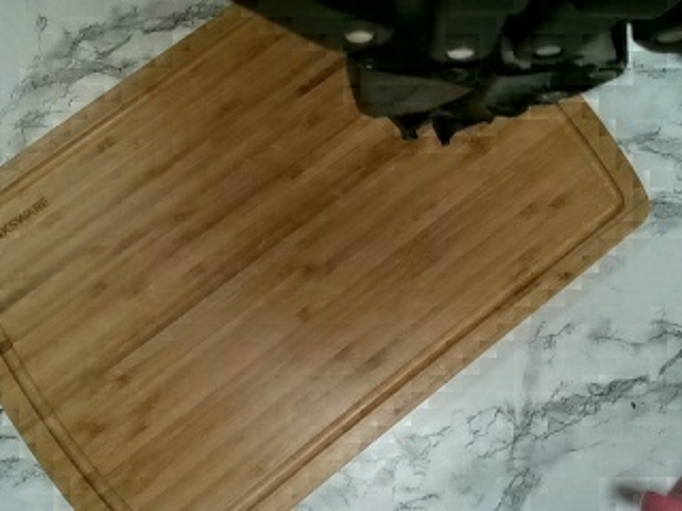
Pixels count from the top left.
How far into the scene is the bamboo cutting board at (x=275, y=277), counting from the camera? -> 0.424 m, roughly.
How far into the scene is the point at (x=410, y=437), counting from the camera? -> 0.415 m, roughly.
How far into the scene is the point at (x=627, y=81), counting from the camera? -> 0.474 m, roughly.
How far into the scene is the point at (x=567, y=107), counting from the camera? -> 0.450 m, roughly.
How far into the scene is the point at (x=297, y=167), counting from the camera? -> 0.439 m, roughly.
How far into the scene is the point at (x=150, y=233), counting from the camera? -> 0.429 m, roughly.
